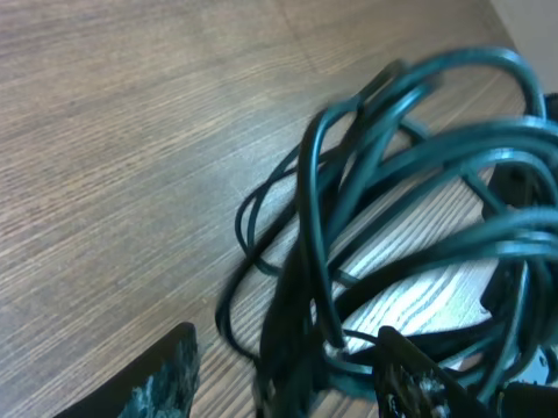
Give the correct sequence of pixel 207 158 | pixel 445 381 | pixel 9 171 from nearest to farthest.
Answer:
pixel 445 381 → pixel 9 171 → pixel 207 158

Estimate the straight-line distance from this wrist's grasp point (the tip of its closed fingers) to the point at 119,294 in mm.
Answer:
177

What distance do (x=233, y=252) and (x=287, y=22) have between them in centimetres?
23.8

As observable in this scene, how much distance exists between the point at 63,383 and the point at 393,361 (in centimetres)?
20.9

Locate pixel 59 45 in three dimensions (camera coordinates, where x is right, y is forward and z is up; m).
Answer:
(-0.147, 0.257, 0.110)

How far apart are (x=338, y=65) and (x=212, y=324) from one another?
0.287 m

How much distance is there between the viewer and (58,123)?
0.803 ft

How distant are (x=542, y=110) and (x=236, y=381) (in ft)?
0.781

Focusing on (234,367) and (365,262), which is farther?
(365,262)

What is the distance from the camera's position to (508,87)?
587mm

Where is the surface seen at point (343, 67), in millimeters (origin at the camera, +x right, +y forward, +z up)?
(68, 396, 149)

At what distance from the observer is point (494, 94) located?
559 mm

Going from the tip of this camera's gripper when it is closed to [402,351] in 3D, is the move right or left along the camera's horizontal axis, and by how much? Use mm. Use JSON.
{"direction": "right", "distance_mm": 23}

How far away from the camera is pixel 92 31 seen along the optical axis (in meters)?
0.270

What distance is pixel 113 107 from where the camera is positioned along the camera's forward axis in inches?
10.42

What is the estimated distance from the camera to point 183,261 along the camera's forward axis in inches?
10.38

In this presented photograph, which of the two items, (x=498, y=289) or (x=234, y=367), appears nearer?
(x=498, y=289)

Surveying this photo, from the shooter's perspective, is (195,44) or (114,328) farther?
(195,44)

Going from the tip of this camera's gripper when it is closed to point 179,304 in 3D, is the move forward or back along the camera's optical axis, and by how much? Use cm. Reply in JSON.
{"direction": "forward", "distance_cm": 16.0}

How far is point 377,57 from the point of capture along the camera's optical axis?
430mm

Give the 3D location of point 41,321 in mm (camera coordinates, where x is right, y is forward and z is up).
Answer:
(-134, 216, -63)

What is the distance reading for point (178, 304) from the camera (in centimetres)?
25.5

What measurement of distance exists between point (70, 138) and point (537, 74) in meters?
0.730

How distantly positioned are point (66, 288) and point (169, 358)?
0.608 ft

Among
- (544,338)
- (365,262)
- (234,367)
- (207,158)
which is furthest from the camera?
(365,262)

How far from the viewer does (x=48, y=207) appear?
231 millimetres

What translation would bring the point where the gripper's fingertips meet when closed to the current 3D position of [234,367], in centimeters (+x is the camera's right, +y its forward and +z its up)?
(-3.3, 16.8, -7.7)
